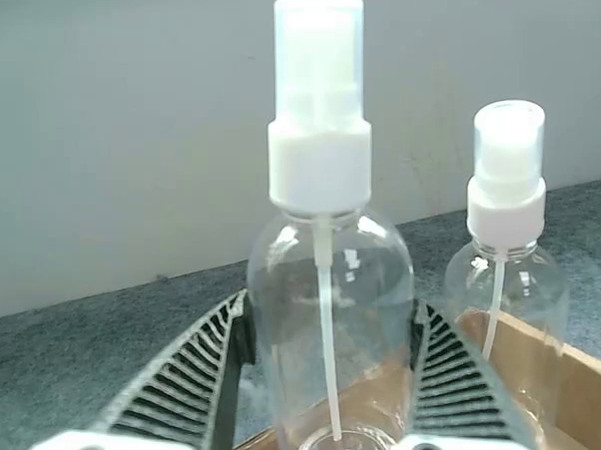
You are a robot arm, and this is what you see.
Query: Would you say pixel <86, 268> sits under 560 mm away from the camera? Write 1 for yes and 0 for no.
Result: 1
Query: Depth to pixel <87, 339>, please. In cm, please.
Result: 31.5
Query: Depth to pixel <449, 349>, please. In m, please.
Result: 0.101
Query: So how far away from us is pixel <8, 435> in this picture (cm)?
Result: 25.0
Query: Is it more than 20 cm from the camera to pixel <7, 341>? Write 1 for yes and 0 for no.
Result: 1
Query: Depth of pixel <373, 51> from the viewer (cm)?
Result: 32.7
